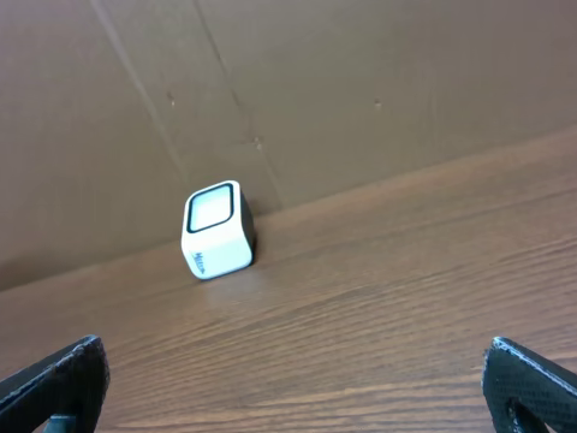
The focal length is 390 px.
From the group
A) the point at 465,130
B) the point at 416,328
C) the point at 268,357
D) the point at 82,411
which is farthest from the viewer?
the point at 465,130

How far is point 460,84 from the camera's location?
55.2cm

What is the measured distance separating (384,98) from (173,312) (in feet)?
1.388

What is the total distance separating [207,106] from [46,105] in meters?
0.280

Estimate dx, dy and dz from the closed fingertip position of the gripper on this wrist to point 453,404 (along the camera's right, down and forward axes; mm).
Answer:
(113, 95, 170)

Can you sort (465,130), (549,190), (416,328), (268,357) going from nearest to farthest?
(416,328), (268,357), (549,190), (465,130)

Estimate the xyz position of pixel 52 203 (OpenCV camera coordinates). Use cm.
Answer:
(-45.1, -2.4, 74.6)

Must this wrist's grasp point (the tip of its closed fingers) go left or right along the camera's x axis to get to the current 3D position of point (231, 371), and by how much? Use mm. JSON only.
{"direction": "left", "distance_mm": 55}

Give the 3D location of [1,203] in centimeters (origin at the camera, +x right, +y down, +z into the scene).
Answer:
(-56.1, -2.5, 76.3)

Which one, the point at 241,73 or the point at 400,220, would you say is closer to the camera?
the point at 400,220

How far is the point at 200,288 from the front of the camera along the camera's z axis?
1.763ft

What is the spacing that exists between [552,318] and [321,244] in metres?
0.278

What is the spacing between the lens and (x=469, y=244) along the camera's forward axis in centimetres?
40.7

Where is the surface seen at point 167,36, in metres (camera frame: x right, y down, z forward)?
(-0.179, -0.266, 0.576)

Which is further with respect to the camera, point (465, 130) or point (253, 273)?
point (465, 130)

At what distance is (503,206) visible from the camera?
445mm

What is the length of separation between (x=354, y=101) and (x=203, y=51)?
236 mm

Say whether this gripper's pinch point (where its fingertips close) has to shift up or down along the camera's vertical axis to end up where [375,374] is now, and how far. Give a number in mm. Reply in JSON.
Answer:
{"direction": "down", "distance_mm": 92}

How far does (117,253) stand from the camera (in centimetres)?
77.9

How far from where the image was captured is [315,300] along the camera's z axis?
42.3 centimetres

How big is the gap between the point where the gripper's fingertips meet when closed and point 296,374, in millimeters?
266

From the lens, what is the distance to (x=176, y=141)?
25.63 inches

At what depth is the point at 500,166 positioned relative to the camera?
0.524 m

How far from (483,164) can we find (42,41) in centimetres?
69.1

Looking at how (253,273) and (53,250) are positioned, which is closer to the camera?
(253,273)

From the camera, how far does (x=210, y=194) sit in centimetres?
59.0

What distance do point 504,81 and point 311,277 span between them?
0.390 metres
